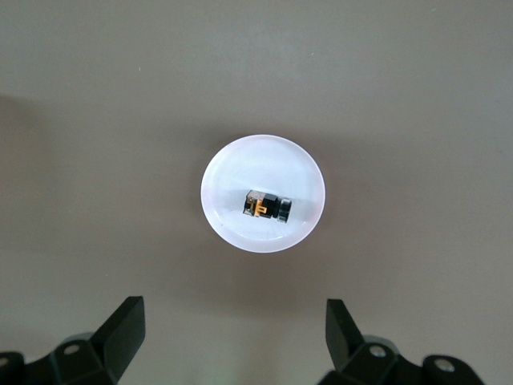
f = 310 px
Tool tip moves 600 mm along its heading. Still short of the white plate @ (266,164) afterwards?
no
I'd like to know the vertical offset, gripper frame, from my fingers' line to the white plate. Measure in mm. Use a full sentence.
The gripper-frame vertical offset from the gripper line to the white plate comes out to 69 mm up.
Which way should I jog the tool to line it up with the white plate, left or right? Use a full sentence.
Relative to the gripper, the white plate is on the right.
